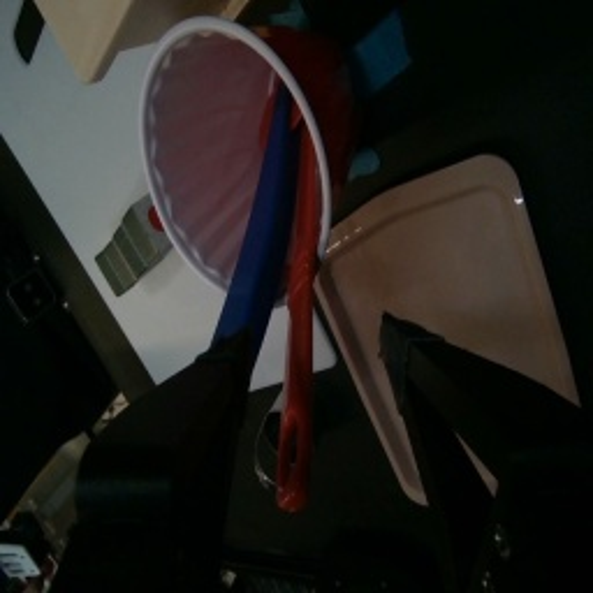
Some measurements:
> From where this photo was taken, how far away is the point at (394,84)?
Roughly 21.5 cm from the viewpoint.
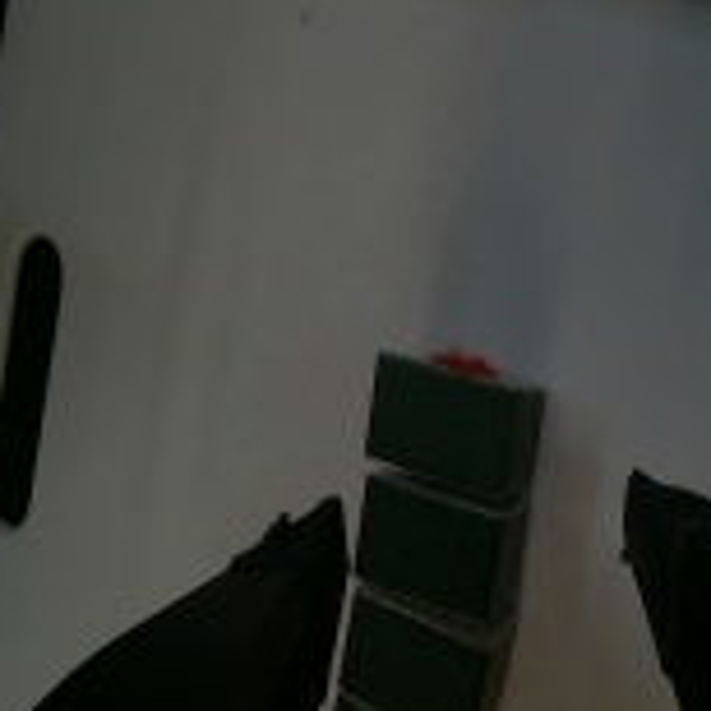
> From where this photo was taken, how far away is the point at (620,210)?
Roughly 18.8 cm from the viewpoint.
